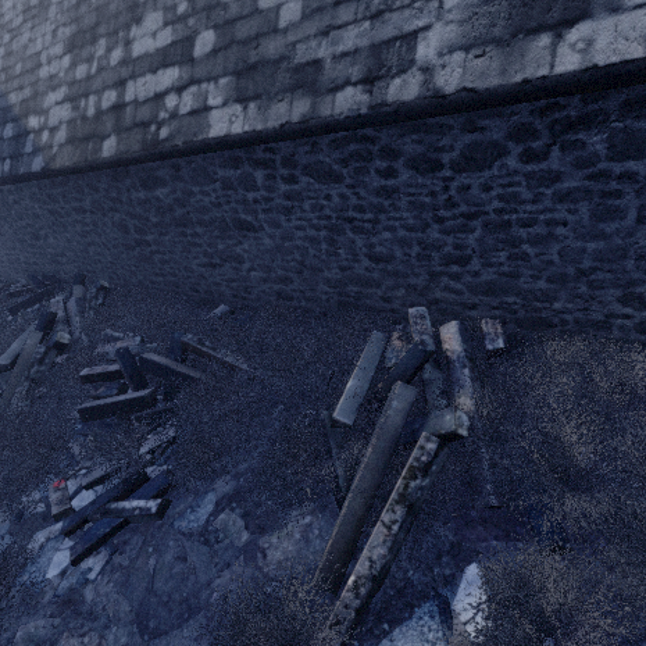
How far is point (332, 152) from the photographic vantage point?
178 inches

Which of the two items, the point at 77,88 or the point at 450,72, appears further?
the point at 77,88

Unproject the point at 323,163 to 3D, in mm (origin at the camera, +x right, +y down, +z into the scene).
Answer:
(17, -1623, 4668)

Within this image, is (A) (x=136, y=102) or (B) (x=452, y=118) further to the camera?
(A) (x=136, y=102)

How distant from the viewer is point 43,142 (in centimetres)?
732

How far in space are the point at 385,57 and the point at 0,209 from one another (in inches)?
363

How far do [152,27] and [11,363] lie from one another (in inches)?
238

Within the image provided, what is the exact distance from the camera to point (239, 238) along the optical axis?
20.5 feet

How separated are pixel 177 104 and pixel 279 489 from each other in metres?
4.47

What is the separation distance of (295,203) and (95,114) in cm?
337

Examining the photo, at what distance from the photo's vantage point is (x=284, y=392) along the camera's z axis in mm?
5535

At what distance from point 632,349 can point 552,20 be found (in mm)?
2945

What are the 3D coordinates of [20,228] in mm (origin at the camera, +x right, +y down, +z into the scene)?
(-6321, -1948, 9881)

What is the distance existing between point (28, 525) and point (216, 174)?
4.91 metres

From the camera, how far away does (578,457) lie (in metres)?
3.51

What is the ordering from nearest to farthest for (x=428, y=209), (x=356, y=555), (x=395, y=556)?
(x=395, y=556), (x=356, y=555), (x=428, y=209)

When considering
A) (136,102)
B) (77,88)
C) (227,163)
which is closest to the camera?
(227,163)

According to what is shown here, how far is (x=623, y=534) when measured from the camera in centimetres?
313

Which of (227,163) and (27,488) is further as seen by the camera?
(27,488)

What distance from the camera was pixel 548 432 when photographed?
12.5 ft

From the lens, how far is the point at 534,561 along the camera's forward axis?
3073 mm

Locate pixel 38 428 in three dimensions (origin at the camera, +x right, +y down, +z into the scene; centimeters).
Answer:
(-384, 145, 620)

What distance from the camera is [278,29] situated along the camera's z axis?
14.8ft
